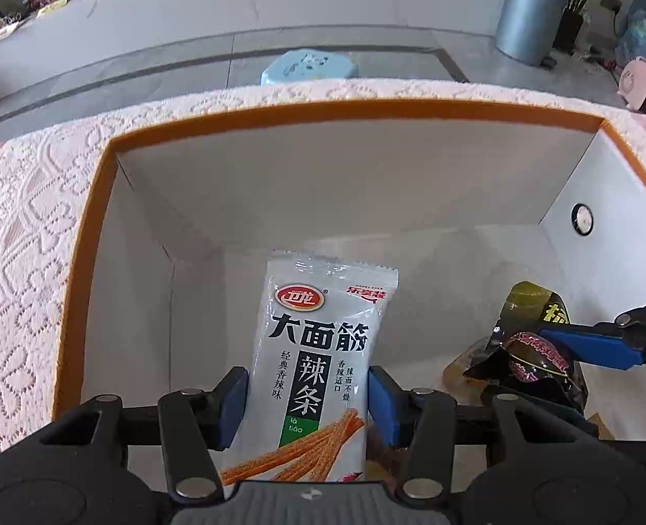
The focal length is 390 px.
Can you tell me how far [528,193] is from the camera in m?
0.244

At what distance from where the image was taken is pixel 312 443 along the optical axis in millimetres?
134

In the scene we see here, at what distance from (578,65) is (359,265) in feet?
6.264

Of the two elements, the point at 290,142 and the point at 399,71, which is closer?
the point at 290,142

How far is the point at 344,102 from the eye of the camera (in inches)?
6.89

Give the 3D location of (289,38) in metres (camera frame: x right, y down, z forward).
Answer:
(-0.117, -0.840, 1.269)

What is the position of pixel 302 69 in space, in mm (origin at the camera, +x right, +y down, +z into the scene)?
(-46, -472, 861)

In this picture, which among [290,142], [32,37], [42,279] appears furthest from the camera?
[32,37]

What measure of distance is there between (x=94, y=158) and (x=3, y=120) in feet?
4.762

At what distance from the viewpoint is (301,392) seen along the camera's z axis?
0.147 m

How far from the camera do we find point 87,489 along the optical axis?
0.049 metres

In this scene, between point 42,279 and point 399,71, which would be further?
point 399,71

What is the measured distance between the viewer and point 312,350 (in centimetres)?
15.5

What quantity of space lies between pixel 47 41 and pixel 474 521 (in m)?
1.829

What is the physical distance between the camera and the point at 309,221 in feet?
0.802

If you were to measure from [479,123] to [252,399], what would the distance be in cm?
18.0

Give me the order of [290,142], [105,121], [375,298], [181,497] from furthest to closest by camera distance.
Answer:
[105,121], [290,142], [375,298], [181,497]

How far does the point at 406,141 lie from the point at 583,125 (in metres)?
0.121

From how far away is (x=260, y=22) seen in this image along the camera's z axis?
128.5 cm

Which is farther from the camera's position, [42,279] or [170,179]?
[42,279]

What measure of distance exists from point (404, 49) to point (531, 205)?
1236 mm

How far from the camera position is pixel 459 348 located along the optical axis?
226mm

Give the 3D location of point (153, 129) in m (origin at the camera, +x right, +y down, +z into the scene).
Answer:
(-0.081, -0.065, 0.165)
